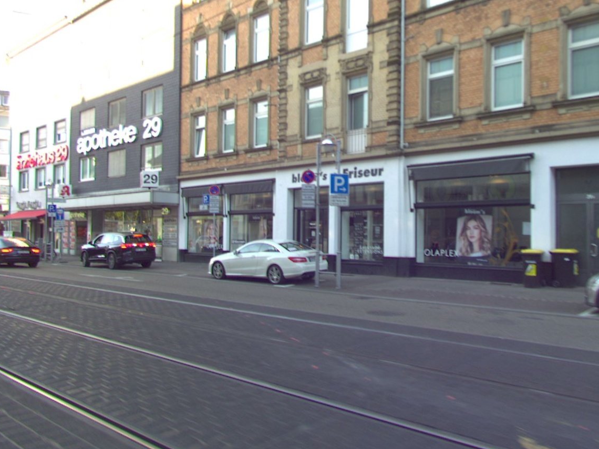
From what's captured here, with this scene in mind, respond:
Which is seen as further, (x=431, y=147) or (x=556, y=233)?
(x=431, y=147)

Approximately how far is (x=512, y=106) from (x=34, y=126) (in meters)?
37.2

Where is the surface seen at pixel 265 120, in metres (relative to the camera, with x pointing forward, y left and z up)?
(23.62, 1.54, 4.55)

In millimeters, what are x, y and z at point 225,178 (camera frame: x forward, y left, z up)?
(25106, 3526, 2109)

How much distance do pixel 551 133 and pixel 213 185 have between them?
15.8 metres

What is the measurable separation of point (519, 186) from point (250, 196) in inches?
480

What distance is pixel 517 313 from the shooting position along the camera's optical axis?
1118cm

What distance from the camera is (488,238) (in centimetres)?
1663

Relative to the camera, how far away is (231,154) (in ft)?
81.0

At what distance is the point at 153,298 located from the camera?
39.3 feet

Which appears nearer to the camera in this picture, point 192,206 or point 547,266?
point 547,266

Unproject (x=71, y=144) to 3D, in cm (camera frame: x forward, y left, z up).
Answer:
(3646, 1566, 534)

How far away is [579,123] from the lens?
47.2ft

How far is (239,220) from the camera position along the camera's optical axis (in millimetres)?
26079

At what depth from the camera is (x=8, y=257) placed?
23810 mm

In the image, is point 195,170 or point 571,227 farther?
point 195,170

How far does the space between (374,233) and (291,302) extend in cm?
868

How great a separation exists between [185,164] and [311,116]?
8.66 metres

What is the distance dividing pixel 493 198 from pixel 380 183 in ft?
13.7

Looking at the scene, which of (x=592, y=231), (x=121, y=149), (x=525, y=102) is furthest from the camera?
(x=121, y=149)

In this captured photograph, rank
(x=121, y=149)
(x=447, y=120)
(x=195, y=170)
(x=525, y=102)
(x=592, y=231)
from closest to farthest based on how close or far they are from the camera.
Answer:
(x=592, y=231), (x=525, y=102), (x=447, y=120), (x=195, y=170), (x=121, y=149)

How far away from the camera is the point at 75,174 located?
3592 centimetres

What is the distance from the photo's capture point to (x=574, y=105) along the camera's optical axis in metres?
14.5
